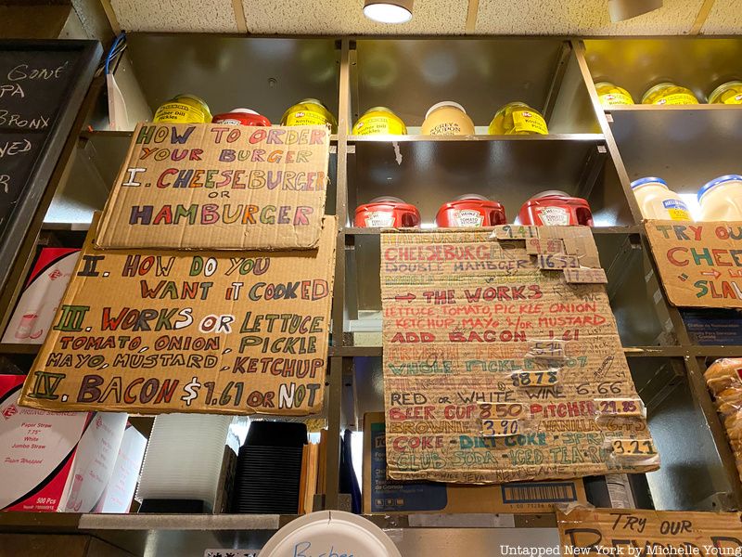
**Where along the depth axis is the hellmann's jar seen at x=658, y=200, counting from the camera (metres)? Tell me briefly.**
2.06 m from the camera.

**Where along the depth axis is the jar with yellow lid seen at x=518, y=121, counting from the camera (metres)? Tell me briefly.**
2.19 m from the camera.

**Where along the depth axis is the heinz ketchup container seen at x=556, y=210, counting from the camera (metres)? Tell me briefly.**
1.99 m from the camera.

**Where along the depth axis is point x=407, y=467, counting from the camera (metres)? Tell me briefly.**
1.64 m from the camera.

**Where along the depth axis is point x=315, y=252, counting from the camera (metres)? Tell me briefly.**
1.85 m from the camera.

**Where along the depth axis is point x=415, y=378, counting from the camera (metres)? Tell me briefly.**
1.73 m from the camera.

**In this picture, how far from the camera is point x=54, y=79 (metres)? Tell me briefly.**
Close to 2.11 m.

